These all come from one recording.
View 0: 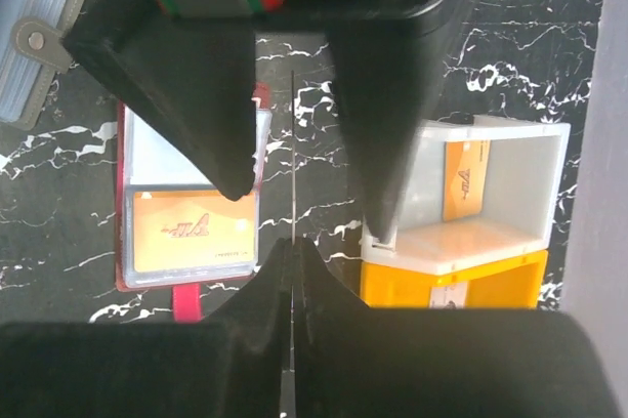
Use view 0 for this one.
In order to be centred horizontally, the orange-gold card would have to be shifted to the right.
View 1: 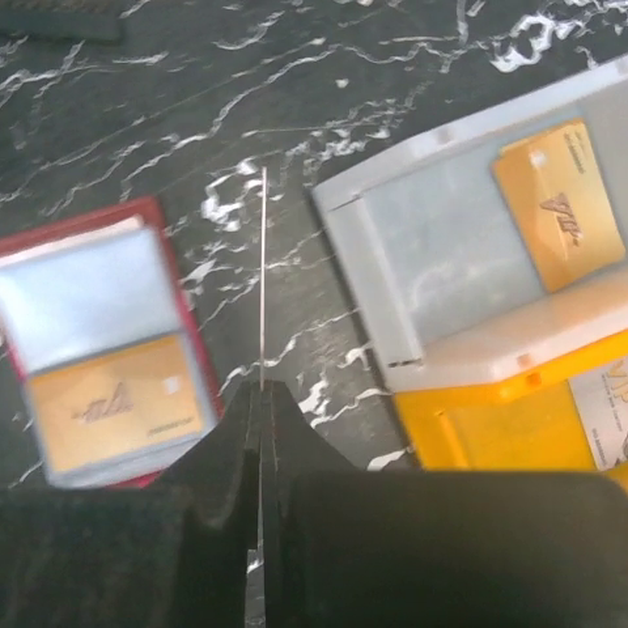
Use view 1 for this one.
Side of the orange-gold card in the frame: right.
